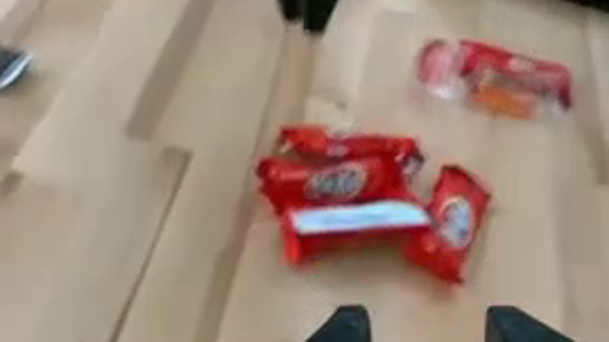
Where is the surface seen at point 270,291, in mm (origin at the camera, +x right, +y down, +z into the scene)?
(-16, 61, 375)

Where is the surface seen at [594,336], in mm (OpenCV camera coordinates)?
(159, 91, 386)

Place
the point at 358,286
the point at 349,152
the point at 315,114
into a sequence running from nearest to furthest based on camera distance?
the point at 358,286
the point at 349,152
the point at 315,114

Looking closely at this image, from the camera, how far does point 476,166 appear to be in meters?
0.46

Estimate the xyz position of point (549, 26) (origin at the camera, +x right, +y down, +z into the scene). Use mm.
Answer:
(202, -119, 593)

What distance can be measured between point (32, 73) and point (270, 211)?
17.0cm

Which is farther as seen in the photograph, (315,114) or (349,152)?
(315,114)

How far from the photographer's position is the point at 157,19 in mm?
510

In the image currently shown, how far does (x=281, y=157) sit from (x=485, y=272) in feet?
0.45

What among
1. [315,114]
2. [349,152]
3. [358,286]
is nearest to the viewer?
[358,286]

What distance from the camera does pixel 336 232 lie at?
0.38 m

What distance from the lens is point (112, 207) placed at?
0.40m

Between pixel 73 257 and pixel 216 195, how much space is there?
0.08 meters

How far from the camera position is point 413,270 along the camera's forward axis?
15.66 inches

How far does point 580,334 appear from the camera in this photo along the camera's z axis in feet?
1.27

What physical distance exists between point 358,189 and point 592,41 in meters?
0.30

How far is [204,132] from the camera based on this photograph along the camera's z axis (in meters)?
0.44

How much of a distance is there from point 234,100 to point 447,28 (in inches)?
7.62

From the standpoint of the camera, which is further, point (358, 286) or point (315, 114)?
point (315, 114)

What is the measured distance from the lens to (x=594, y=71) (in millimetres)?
561

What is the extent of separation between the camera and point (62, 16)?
19.52 inches

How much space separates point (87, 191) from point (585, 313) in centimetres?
28.0
